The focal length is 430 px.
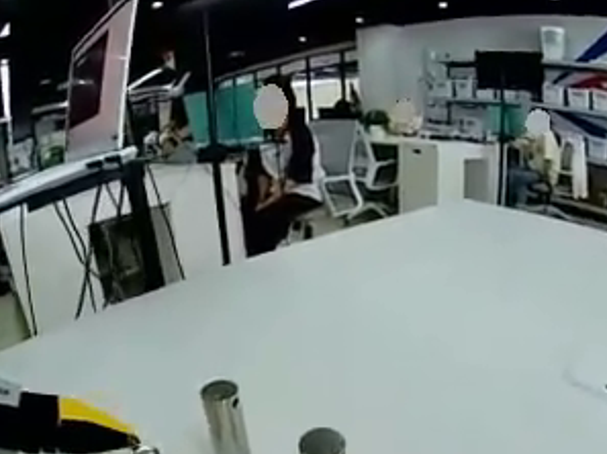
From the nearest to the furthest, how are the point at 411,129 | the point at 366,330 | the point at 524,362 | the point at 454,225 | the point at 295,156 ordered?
the point at 524,362 → the point at 366,330 → the point at 454,225 → the point at 295,156 → the point at 411,129

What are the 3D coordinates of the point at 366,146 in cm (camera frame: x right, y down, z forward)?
(50.3, -66.3, 343.4)

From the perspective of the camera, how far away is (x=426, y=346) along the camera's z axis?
355mm

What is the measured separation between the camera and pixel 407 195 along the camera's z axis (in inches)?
137.43

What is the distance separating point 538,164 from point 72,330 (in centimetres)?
420.8

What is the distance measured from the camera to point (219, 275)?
1.842ft

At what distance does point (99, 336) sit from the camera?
0.408m

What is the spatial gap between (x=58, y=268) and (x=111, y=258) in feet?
1.262

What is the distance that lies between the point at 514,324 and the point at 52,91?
4.928 metres

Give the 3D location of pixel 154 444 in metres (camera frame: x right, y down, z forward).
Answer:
(-0.099, 0.139, 0.246)

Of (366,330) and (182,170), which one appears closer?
(366,330)

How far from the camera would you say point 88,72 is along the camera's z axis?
647mm

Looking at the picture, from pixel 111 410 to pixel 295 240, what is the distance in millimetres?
2276

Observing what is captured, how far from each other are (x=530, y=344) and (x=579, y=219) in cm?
430.6

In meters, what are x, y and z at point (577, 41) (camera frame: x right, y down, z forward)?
(3.324, -2.555, 4.269)

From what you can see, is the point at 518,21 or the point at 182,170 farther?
the point at 518,21

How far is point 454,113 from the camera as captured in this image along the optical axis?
5437 millimetres

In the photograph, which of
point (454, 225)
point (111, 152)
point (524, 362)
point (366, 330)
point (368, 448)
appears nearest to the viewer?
point (368, 448)

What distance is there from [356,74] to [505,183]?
3.077 meters

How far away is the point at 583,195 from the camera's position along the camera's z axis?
3651mm

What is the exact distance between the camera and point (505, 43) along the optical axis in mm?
4854

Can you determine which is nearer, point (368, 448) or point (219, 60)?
point (368, 448)

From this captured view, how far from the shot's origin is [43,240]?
5.650 ft
